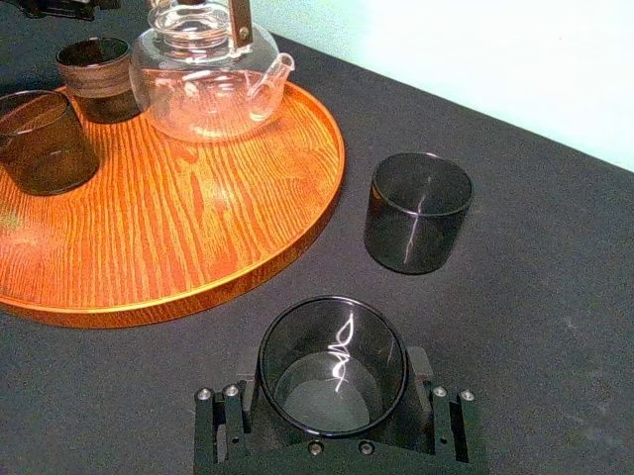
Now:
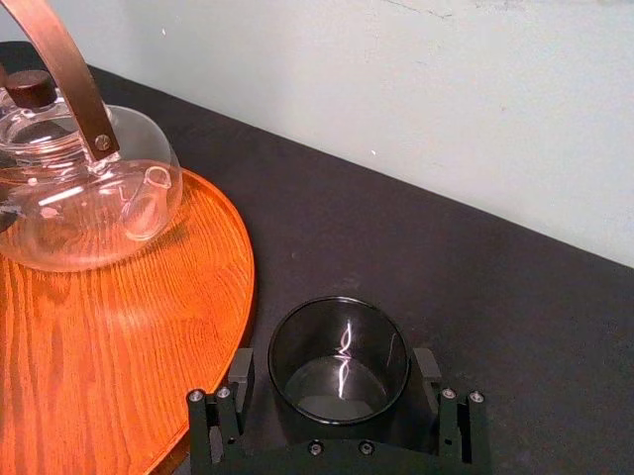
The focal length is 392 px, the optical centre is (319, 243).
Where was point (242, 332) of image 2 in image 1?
[337, 185]
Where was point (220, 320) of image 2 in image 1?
[316, 182]
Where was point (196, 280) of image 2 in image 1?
[295, 156]
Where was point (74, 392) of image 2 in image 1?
[212, 214]
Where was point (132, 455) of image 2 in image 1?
[259, 251]
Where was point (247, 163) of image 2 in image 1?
[329, 83]
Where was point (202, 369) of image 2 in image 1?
[305, 209]
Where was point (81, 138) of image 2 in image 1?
[231, 26]
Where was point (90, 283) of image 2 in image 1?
[213, 151]
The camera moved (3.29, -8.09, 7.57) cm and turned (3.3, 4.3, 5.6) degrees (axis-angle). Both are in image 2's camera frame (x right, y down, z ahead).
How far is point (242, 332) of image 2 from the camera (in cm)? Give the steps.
Same point in image 1: (337, 185)
Lens distortion: small
Corrected for the turn = (337, 185) rotated by (-3.3, -4.3, -5.6) degrees = (303, 208)
Shift in y = 208 − 332 = -124 px
Pixels from centre = 208 − 243 = -35 px
Depth = (focal length × move down − pixels from centre × move ahead) / shift = (392 × (-8.09) − (-35) × 7.57) / (-124) = (-3171.28 − (-264.95)) / (-124) = -2906.33 / (-124) = 23.4 cm
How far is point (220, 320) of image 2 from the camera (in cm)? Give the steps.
Same point in image 1: (316, 182)
Lens distortion: small
Corrected for the turn = (316, 182) rotated by (-3.3, -4.3, -5.6) degrees = (282, 207)
Shift in y = 207 − 320 = -113 px
Pixels from centre = 207 − 243 = -36 px
Depth = (focal length × move down − pixels from centre × move ahead) / shift = (392 × (-8.09) − (-36) × 7.57) / (-113) = (-3171.28 − (-272.52)) / (-113) = -2898.76 / (-113) = 25.7 cm
